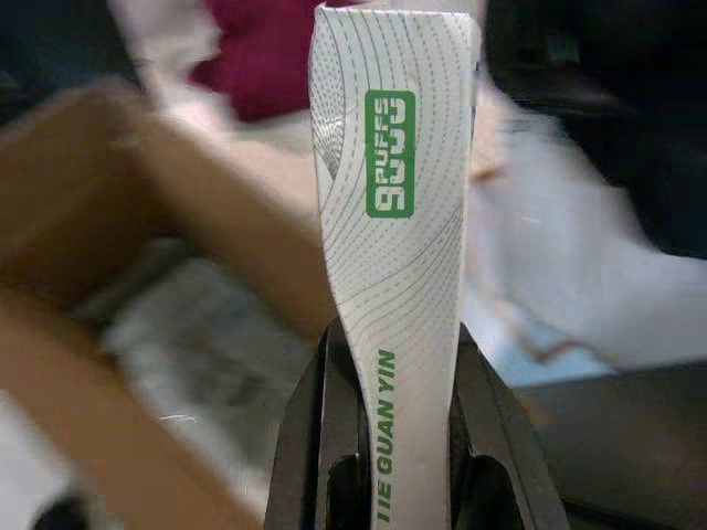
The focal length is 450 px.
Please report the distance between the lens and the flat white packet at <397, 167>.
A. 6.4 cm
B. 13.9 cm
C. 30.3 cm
A
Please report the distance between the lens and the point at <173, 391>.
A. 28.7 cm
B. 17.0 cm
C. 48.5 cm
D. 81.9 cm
C
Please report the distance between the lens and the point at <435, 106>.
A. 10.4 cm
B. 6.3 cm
B
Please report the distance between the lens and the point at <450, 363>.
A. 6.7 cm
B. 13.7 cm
A
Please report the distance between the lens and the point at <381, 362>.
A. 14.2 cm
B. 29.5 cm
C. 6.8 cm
C
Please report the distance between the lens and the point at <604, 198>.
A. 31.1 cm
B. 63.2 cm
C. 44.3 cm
C
